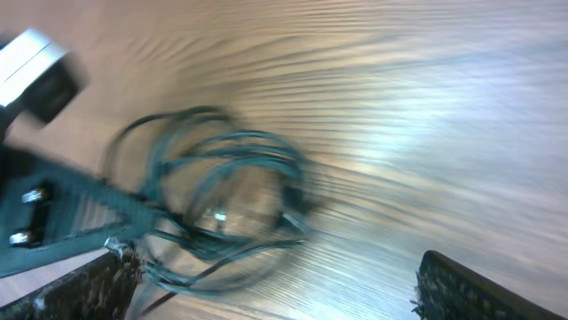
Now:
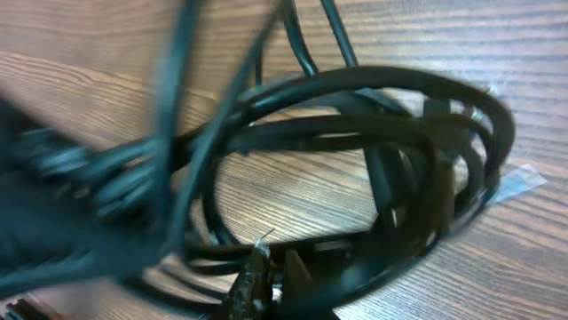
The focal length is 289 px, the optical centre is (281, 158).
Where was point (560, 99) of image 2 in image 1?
[532, 132]
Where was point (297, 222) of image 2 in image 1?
[320, 252]
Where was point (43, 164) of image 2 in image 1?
moved
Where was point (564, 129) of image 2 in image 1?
[539, 156]
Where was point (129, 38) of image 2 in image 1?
[162, 101]
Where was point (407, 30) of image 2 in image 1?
[397, 82]
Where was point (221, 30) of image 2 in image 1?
[241, 91]
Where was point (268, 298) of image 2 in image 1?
on the gripper
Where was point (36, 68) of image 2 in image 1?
[84, 130]
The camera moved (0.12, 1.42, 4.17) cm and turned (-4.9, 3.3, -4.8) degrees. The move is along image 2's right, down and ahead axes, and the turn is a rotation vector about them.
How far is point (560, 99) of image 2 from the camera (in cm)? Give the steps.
In image 1: (532, 132)
Lens distortion: small
Corrected for the turn = (532, 132) rotated by (4.9, -3.3, 4.8) degrees = (508, 128)
Shift in x = 508 - 560 = -52 px
Pixels from centre = 508 - 281 = 227 px
Depth = (focal length · move right - pixels from centre · move ahead) / shift = (289 · 0.12 - 227 · 4.17) / (-52) = (34.68 - 946.59) / (-52) = -911.91 / (-52) = 17.5 cm
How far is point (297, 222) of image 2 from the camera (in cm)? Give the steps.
In image 1: (320, 252)
Lens distortion: small
Corrected for the turn = (320, 252) rotated by (4.9, -3.3, 4.8) degrees = (296, 227)
Shift in y = 227 - 222 = 5 px, too small to triangulate
Estimated depth ≈ 25.4 cm
